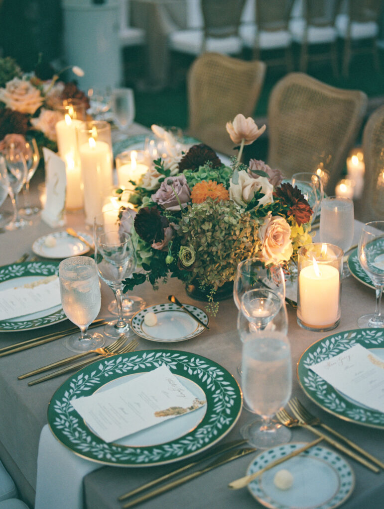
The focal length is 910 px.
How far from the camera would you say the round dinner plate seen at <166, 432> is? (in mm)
1332 millimeters.

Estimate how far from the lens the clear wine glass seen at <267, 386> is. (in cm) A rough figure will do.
125 centimeters.

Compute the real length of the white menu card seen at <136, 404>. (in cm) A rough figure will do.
Probably 17 centimeters.

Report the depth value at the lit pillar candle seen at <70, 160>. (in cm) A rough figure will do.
That's 221 centimeters.

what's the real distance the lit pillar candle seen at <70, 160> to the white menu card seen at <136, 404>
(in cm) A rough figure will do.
Best guess: 97 centimeters.

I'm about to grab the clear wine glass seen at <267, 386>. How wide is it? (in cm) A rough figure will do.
I'd put it at 7 centimeters.

